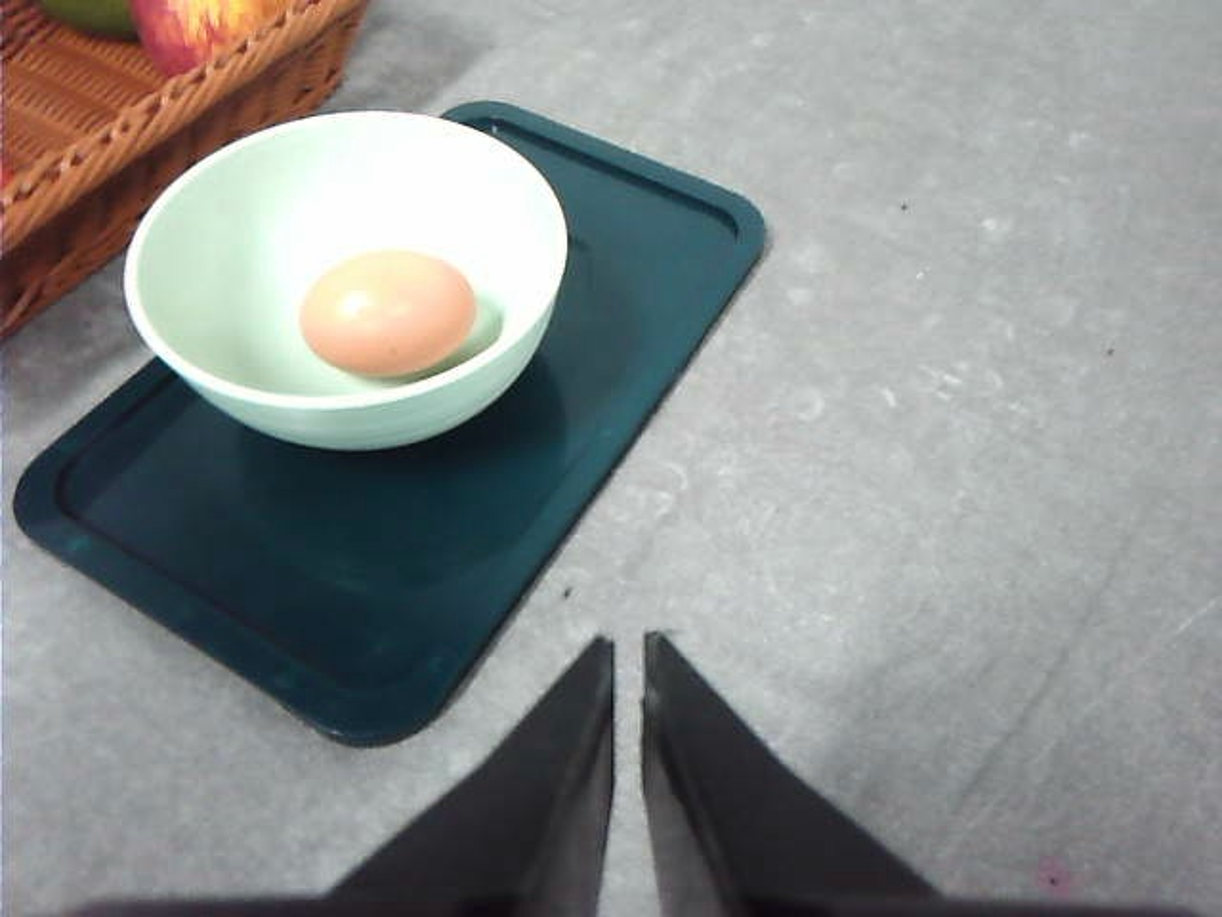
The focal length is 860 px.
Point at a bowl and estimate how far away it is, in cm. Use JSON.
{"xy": [220, 287], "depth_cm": 29.4}
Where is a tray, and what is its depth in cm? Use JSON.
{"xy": [575, 440], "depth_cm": 30.7}
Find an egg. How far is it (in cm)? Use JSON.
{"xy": [386, 312], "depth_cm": 28.2}
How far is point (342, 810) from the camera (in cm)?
23.7
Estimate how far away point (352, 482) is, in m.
0.294
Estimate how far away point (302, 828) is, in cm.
23.5
